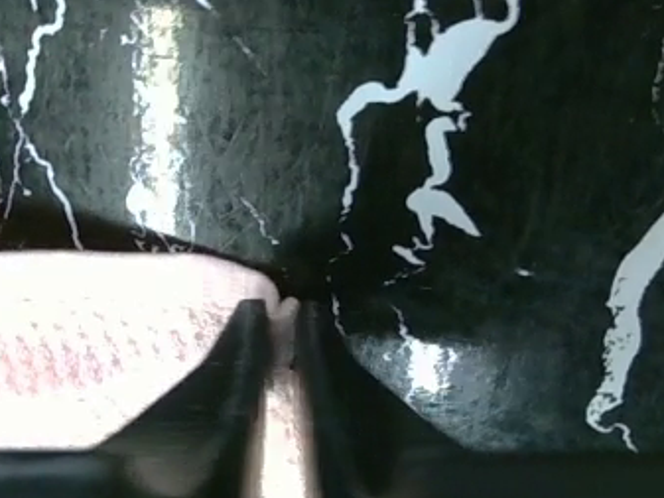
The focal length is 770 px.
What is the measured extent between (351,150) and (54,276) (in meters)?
0.06

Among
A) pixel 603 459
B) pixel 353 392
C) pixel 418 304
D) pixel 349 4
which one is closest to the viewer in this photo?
pixel 603 459

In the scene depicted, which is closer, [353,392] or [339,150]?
[353,392]

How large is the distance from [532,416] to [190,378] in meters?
0.08

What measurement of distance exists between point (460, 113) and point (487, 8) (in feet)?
0.06

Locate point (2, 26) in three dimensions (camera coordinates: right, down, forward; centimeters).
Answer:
(-6.1, -4.1, 13.8)

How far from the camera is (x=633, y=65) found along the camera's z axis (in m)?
0.12

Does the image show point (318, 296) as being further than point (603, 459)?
Yes

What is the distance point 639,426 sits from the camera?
150 mm

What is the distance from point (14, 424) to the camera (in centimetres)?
16.3

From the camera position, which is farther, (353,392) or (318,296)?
(318,296)

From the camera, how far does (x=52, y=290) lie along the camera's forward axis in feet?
0.50

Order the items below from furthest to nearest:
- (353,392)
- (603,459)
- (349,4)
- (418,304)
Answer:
1. (418,304)
2. (349,4)
3. (353,392)
4. (603,459)

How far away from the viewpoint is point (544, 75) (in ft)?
0.41

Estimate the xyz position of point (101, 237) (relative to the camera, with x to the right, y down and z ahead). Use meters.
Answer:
(-0.047, -0.002, 0.153)

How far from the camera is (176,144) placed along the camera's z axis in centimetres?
14.2

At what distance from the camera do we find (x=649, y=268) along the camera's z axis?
137mm

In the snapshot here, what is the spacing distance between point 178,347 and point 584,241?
8.0 centimetres

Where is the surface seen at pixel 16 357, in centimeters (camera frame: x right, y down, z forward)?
(-6.5, 2.2, 15.6)

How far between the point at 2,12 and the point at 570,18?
0.10 metres

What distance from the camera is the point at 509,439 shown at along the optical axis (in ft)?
0.51

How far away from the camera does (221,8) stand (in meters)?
0.13
